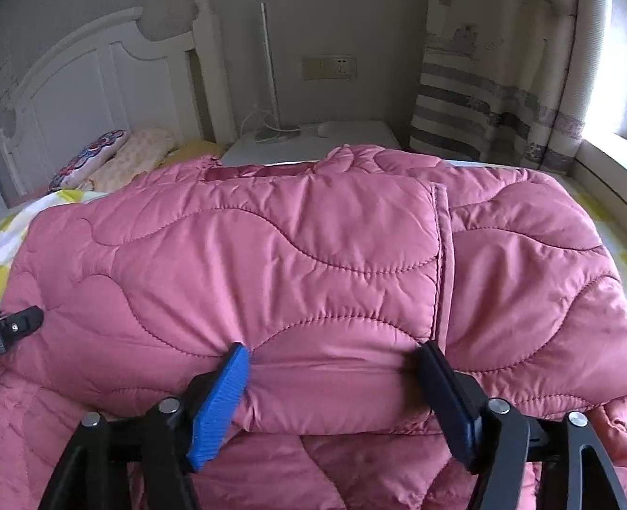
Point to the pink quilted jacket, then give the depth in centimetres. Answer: <285, 256>, 12.3 cm
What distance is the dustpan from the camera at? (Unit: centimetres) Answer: I can't spot any dustpan.
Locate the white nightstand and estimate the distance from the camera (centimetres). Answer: <313, 144>, 101.8 cm
